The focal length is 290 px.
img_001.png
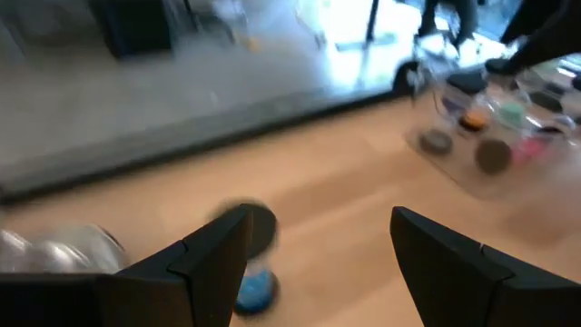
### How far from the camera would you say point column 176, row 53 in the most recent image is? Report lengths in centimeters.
about 251 cm

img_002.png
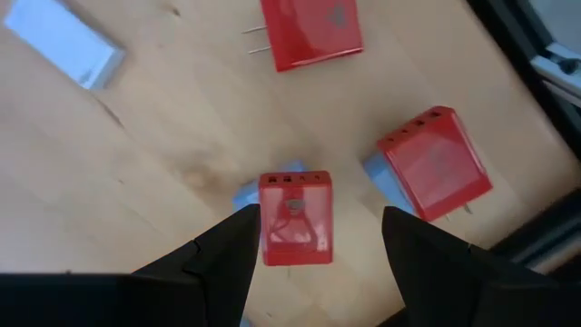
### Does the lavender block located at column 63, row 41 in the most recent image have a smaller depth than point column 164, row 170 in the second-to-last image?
yes

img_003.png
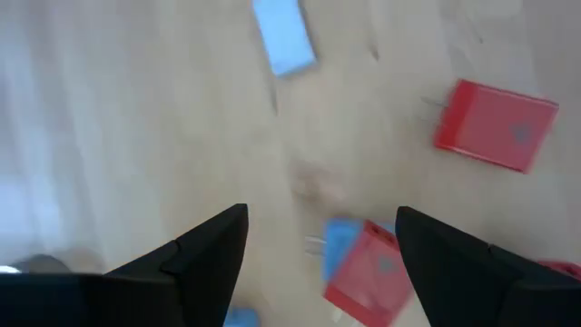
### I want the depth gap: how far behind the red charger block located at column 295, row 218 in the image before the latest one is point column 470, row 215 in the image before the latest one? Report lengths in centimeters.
about 6 cm

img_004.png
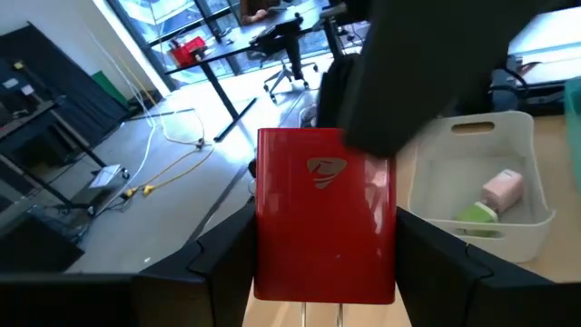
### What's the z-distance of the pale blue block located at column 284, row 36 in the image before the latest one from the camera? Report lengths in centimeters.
about 23 cm

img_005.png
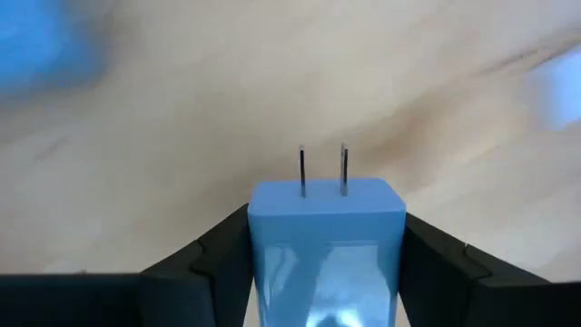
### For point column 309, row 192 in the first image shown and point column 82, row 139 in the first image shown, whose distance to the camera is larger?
point column 82, row 139 in the first image shown

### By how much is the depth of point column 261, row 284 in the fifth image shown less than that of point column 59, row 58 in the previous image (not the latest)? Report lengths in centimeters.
394 cm

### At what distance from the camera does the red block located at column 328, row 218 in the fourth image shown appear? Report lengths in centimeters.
about 9 cm

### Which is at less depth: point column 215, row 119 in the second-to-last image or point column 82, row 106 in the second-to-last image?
point column 215, row 119 in the second-to-last image

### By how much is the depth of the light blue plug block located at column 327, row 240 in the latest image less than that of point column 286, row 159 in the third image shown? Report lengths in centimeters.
17 cm

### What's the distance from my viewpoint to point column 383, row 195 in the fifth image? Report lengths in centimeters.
about 9 cm

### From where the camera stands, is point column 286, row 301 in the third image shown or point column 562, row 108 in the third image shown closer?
point column 562, row 108 in the third image shown

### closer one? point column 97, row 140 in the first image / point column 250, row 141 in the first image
point column 250, row 141 in the first image

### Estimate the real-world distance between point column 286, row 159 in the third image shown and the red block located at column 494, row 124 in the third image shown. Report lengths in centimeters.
about 15 cm

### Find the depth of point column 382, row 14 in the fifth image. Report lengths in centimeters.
about 13 cm

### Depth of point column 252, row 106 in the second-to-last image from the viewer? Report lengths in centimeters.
about 335 cm

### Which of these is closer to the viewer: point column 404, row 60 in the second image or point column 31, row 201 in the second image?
point column 404, row 60 in the second image

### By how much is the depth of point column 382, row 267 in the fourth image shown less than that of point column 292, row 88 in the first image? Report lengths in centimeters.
210 cm

